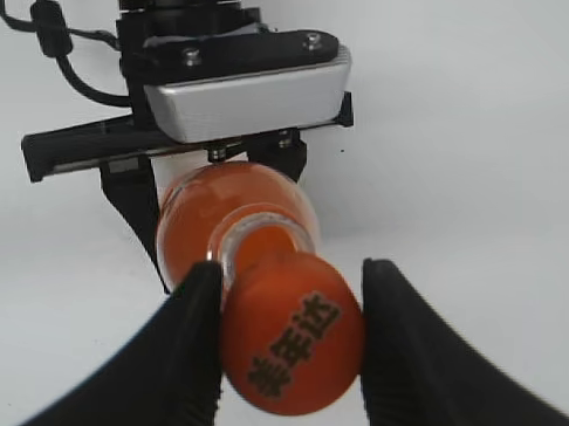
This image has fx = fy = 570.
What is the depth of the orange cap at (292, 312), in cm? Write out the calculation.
Real size: about 3.0 cm
Opposite edges: (292, 253), (292, 414)
Size in the image = 414 - 253 = 161 px
Distance = focal length * real size / size in the image = 570 * 3.0 / 161 = 10.6 cm
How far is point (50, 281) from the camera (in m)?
0.359
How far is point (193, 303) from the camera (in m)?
0.097
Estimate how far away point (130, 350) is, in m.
0.085
